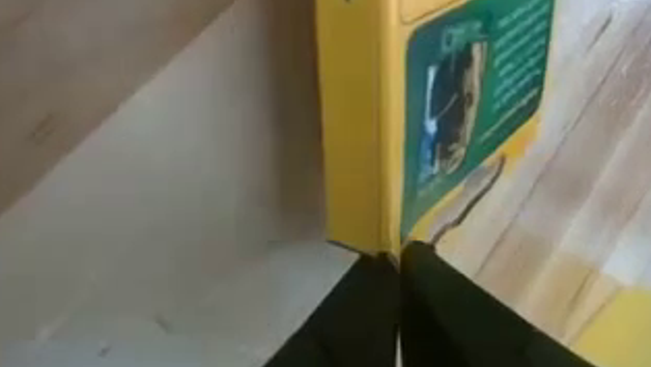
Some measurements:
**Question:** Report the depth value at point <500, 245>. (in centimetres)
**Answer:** 15.7 centimetres

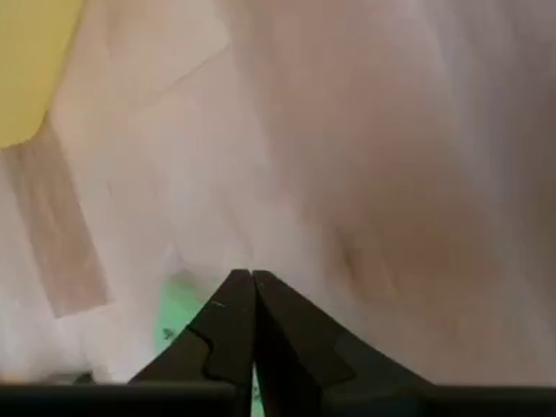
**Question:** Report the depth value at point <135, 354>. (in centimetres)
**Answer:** 16.2 centimetres

